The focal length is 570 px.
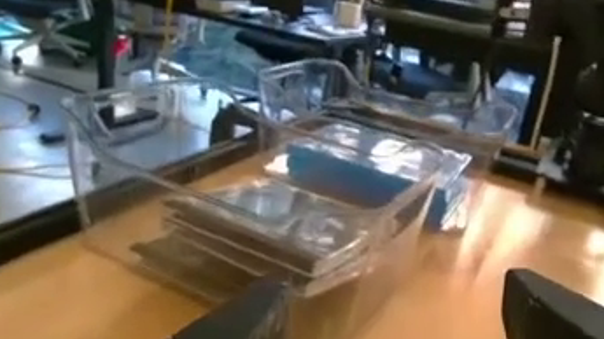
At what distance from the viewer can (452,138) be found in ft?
2.003

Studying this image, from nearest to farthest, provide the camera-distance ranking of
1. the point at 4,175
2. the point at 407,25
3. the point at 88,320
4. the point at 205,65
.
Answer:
1. the point at 88,320
2. the point at 407,25
3. the point at 4,175
4. the point at 205,65

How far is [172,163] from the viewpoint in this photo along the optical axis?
56.2cm

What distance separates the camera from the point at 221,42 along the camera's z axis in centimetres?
348.4

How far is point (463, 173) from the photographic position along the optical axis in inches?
22.93

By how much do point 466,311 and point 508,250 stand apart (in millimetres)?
130

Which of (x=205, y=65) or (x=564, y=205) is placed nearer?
(x=564, y=205)

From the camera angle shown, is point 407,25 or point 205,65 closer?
point 407,25

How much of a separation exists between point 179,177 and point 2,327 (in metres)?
0.251

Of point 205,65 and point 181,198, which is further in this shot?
point 205,65

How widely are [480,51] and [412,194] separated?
69.2cm

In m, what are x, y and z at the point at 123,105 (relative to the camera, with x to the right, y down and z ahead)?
(-0.147, -0.053, 0.481)

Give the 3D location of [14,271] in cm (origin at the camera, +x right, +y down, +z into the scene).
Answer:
(-19.2, 6.9, 38.6)

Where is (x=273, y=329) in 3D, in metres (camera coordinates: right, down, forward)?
(-0.004, 0.025, 0.086)

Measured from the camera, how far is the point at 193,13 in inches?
86.00

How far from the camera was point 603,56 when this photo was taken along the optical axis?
50.0cm

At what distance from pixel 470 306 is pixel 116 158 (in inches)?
11.24

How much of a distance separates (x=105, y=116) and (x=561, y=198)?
1.721ft

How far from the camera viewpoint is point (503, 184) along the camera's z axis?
688 millimetres

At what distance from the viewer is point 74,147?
1.405ft

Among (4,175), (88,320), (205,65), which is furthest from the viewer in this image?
(205,65)

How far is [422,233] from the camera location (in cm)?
53.9

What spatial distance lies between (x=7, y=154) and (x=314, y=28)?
4.842 feet
